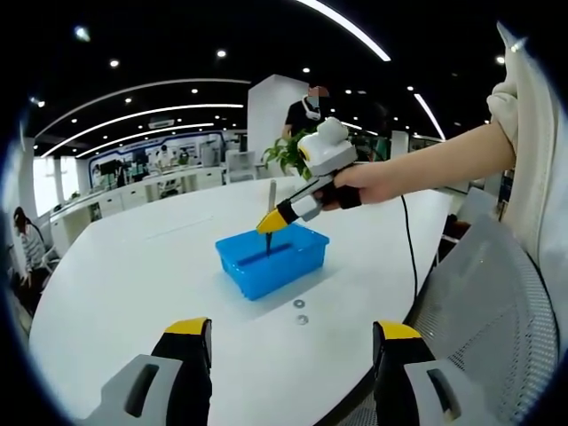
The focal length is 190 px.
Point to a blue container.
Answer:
(271, 262)

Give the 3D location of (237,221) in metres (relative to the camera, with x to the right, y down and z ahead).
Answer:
(-0.173, -0.029, 0.544)

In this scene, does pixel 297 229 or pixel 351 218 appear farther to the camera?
pixel 351 218

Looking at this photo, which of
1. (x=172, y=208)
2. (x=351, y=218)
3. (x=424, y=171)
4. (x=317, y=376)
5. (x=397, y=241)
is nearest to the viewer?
(x=317, y=376)

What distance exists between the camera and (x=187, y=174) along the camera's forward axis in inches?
96.04

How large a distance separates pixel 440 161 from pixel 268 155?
0.738m

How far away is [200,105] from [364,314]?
537.5cm

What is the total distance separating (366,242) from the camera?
0.421 meters

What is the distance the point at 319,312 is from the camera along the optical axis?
9.28 inches

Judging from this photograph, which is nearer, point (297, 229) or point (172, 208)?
point (297, 229)

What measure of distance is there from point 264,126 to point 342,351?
3.477 m

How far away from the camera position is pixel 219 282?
0.289 metres

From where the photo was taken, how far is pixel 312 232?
1.148ft

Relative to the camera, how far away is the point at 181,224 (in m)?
0.524

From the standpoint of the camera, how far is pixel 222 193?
2.959ft

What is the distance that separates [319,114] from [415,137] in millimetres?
4582

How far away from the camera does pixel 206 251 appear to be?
38.1 centimetres

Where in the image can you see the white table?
[133, 274]

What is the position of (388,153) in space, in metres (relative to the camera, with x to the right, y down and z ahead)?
(1.002, -0.842, 1.716)

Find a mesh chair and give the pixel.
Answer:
[479, 310]
